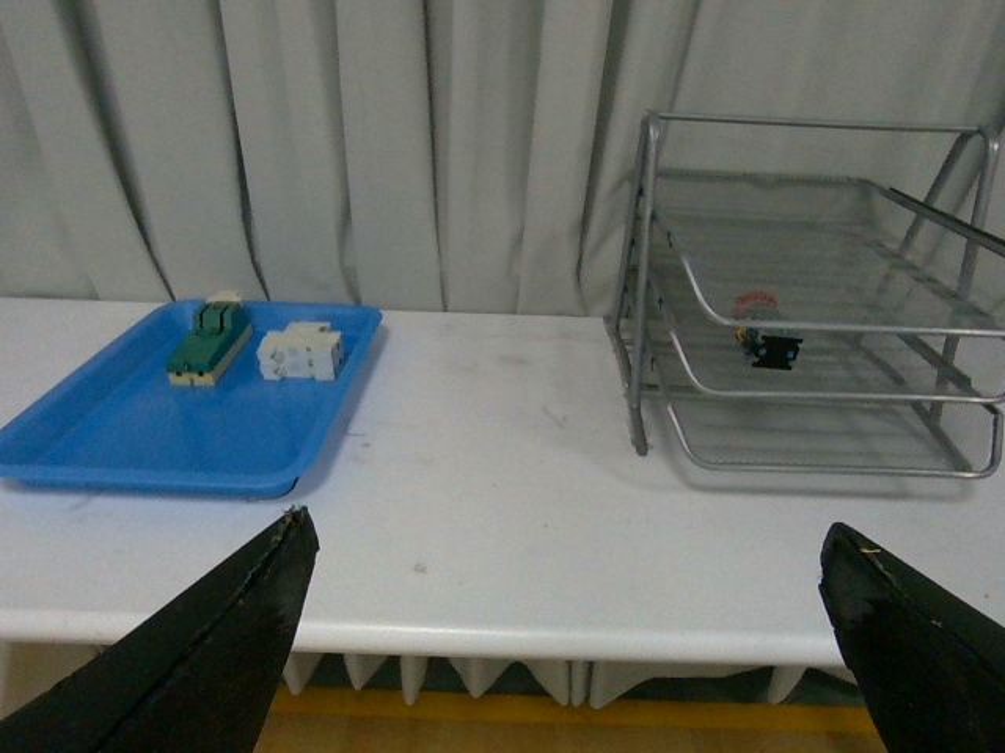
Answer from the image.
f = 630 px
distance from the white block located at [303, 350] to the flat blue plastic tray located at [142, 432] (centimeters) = 16.0
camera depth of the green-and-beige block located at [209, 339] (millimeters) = 640
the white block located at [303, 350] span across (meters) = 0.082
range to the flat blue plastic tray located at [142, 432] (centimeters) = 55.7
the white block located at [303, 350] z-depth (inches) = 24.4
